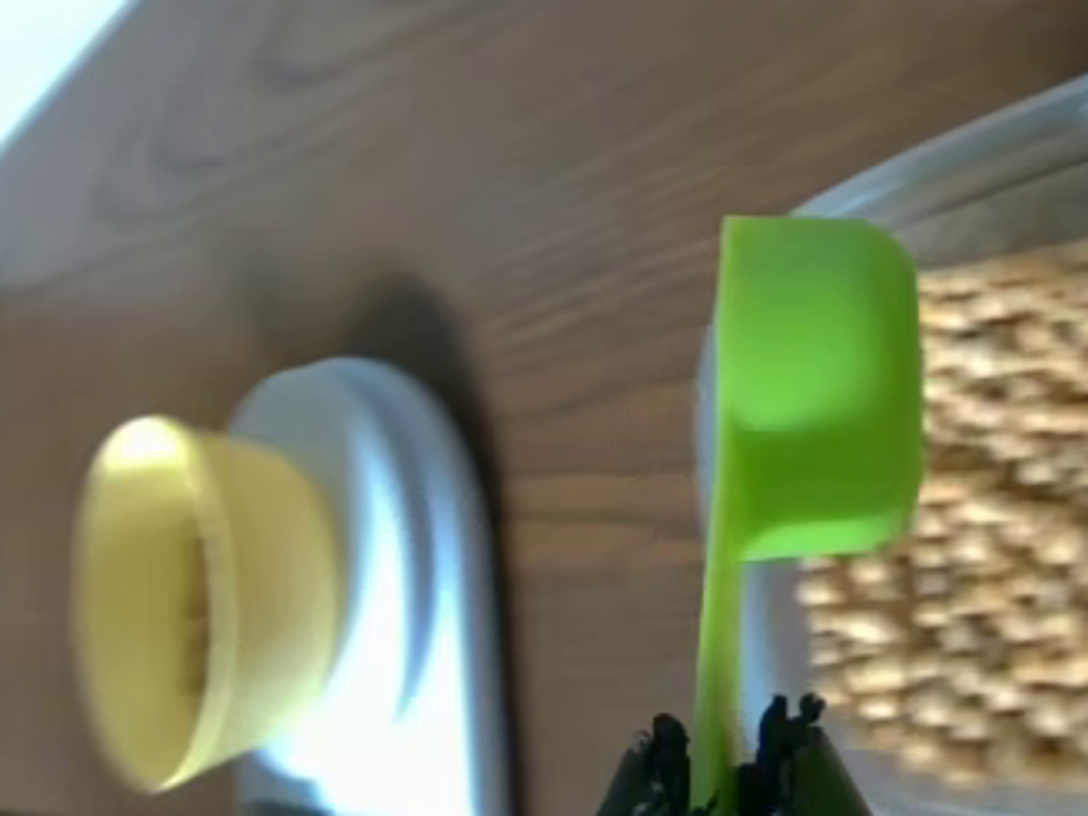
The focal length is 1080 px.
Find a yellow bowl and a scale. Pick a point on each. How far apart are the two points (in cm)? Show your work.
Yellow bowl: at (223, 562), depth ~ 30.9 cm
Scale: at (369, 794), depth ~ 36.5 cm
Gap across the image ~ 8.9 cm
Depth gap = 36.5 - 30.9 = 5.6 cm
Total distance = sqrt(gap across the image**2 + depth gap**2) = sqrt(8.9**2 + 5.6**2) = 10.5 cm
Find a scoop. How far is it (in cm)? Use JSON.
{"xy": [814, 300], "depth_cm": 11.6}
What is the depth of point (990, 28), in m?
0.247
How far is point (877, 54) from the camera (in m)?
0.267
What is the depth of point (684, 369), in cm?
30.5
